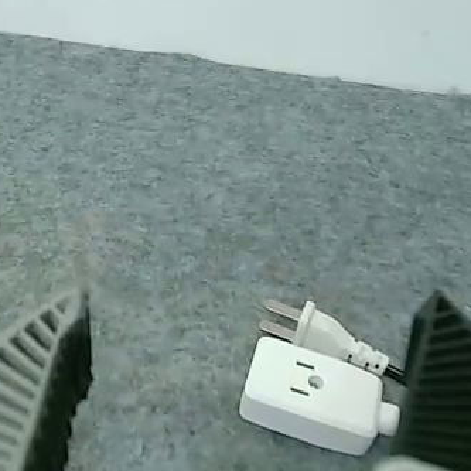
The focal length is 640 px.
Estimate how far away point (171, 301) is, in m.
0.29
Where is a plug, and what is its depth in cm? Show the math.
Location: (304, 393)
Endpoints: (308, 441), (335, 358)
Apparent size = √((335 − 308)² + (441 − 358)²) = 87 px
Physical size ≈ 3.2 cm
Distance from the camera = focal length × physical size ÷ apparent size = 640 × 3.2 ÷ 87 = 23.5 cm
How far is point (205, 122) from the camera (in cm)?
39.2
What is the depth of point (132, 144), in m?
0.37
